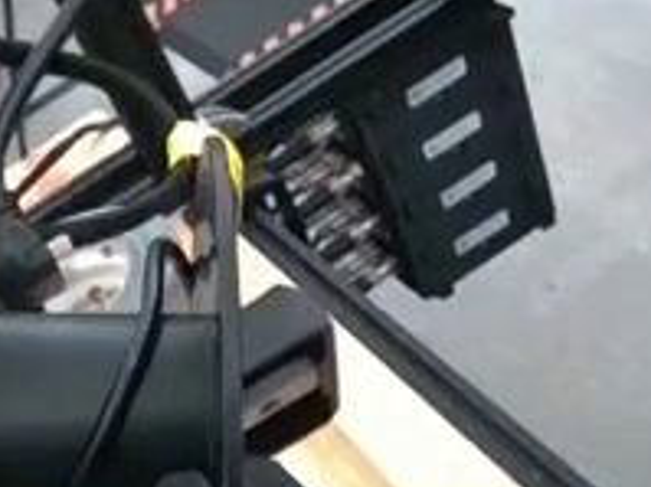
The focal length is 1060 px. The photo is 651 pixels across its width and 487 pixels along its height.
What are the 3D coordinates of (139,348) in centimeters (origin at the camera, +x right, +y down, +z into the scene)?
(-2.3, 1.3, 12.7)

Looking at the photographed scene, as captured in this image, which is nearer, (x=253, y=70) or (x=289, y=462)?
(x=289, y=462)

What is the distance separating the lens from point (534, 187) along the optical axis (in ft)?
2.607

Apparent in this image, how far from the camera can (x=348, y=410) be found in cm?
49.9

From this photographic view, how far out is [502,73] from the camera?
74.4 centimetres

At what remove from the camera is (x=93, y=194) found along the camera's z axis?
68.8cm

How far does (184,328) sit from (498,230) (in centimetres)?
67.7

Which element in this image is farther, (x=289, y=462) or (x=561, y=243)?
(x=561, y=243)

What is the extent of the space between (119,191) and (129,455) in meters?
0.582

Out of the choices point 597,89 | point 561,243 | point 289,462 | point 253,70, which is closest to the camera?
point 289,462

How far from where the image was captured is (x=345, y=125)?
28.28 inches

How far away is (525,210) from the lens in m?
0.798

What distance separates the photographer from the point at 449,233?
30.55 inches

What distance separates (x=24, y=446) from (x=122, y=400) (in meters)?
0.014

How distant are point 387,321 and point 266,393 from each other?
26.2 cm

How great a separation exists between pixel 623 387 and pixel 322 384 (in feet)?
3.803

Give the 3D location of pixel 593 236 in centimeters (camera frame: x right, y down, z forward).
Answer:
(37.2, -0.5, 160.5)

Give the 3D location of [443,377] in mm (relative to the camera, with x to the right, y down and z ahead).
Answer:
(52, 62, 498)

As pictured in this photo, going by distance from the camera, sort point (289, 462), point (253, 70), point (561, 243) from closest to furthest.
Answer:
point (289, 462), point (253, 70), point (561, 243)

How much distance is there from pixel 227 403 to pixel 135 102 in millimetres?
537

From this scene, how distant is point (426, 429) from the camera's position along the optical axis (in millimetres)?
477

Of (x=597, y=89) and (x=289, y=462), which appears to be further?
(x=597, y=89)

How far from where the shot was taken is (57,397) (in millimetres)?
126
